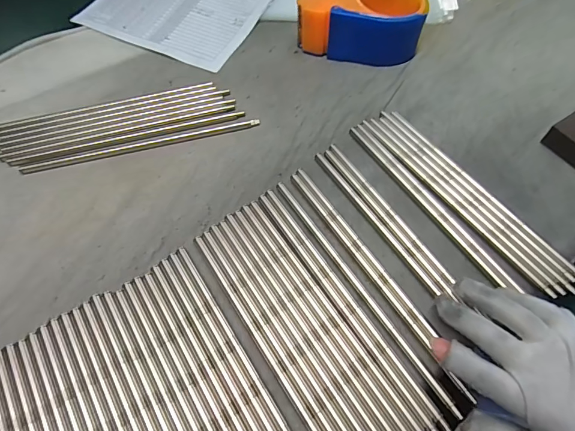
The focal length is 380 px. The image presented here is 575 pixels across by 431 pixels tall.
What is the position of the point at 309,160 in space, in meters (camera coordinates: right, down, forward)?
(0.022, -0.054, 0.362)

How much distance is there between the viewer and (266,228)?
1.073 feet

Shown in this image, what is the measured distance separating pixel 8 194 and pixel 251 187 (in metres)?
0.223

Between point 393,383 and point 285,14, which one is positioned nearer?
point 393,383

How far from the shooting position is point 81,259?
0.327m

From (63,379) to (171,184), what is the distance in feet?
0.560

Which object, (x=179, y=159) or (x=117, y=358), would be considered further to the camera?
(x=179, y=159)

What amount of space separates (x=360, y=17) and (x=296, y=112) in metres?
0.120

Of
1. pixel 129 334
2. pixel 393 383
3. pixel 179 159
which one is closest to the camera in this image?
pixel 393 383

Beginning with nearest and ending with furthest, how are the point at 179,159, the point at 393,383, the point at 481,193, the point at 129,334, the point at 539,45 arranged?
the point at 393,383 → the point at 129,334 → the point at 481,193 → the point at 179,159 → the point at 539,45

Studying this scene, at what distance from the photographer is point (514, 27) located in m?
0.442

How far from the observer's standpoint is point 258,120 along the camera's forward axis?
38.9cm

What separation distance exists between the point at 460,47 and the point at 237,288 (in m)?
0.381

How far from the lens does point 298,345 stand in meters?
0.280

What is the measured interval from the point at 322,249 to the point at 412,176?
11.2cm

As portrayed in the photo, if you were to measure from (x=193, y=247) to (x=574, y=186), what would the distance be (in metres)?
0.350

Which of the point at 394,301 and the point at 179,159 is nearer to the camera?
the point at 394,301

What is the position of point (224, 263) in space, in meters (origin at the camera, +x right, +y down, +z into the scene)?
(-0.051, 0.039, 0.315)

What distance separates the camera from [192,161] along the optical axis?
37.1cm

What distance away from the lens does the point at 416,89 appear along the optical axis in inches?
15.95

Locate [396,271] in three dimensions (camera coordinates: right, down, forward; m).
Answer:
(0.090, 0.046, 0.306)

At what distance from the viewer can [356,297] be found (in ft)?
0.966

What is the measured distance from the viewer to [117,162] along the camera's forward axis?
0.377 meters
